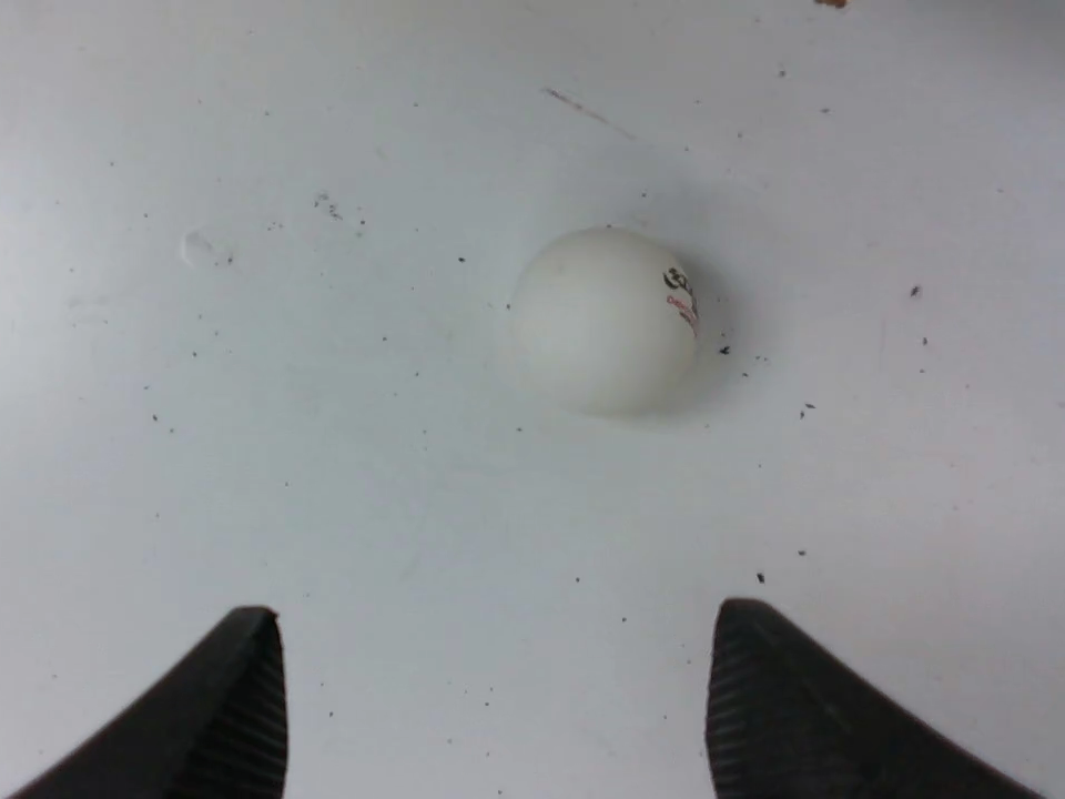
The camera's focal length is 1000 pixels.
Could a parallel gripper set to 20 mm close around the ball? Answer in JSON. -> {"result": false}
